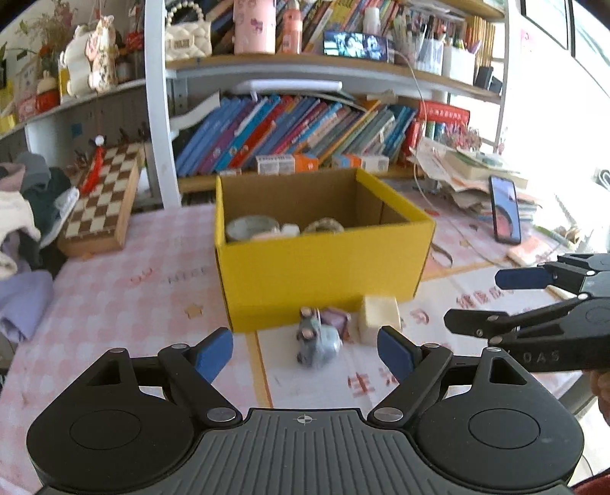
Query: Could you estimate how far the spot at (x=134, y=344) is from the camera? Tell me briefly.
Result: About 28.5 cm.
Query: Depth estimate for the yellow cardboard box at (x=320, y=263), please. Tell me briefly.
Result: Roughly 28.3 cm from the viewpoint.
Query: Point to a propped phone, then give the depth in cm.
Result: (x=505, y=215), 51.5 cm
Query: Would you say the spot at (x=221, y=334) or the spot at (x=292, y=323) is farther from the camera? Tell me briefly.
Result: Looks like the spot at (x=292, y=323).
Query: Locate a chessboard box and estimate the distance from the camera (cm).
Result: (x=101, y=206), 43.9 cm
